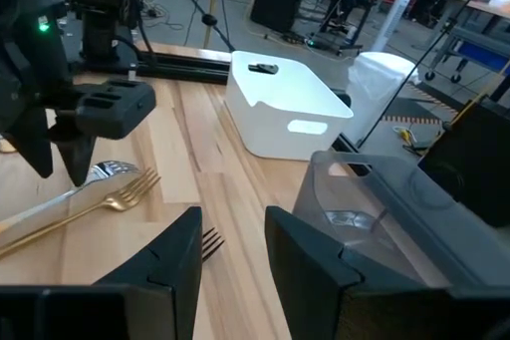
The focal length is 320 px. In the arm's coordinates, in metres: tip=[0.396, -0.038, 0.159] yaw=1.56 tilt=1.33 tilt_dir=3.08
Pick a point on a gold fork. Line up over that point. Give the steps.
Gold fork: pixel (91, 205)
Where the gripper would land: below the picture
Gap right in the picture: about -0.092 m
Gap up in the picture: about 0.156 m
Picture right, in the arm's axes = (cos(yaw), sin(yaw)) = (cos(1.56), sin(1.56)) = (0.011, 1.000)
Picture up, in the arm's axes = (-sin(yaw), cos(yaw)) = (-1.000, 0.011)
Move = gap right * picture right + gap up * picture up = -0.092 * (0.011, 1.000) + 0.156 * (-1.000, 0.011) = (-0.157, -0.090) m
Goal = tip + move = (0.396, -0.038) + (-0.157, -0.090) = (0.239, -0.128) m
Length of the move = sqrt((-0.157)^2 + (-0.090)^2) = 0.181 m
Already lined up (within 0.02 m)? 0.181 >= 0.02, so no
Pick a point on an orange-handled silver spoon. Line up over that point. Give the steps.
Orange-handled silver spoon: pixel (1, 229)
Where the gripper would land: below the picture
Gap right in the picture: about -0.153 m
Gap up in the picture: about 0.110 m
Picture right, in the arm's axes = (cos(yaw), sin(yaw)) = (cos(1.56), sin(1.56)) = (0.011, 1.000)
Picture up, in the arm's axes = (-sin(yaw), cos(yaw)) = (-1.000, 0.011)
Move = gap right * picture right + gap up * picture up = -0.153 * (0.011, 1.000) + 0.110 * (-1.000, 0.011) = (-0.112, -0.152) m
Goal = tip + move = (0.396, -0.038) + (-0.112, -0.152) = (0.284, -0.190) m
Length of the move = sqrt((-0.112)^2 + (-0.152)^2) = 0.189 m
Already lined up (within 0.02 m)? 0.189 >= 0.02, so no
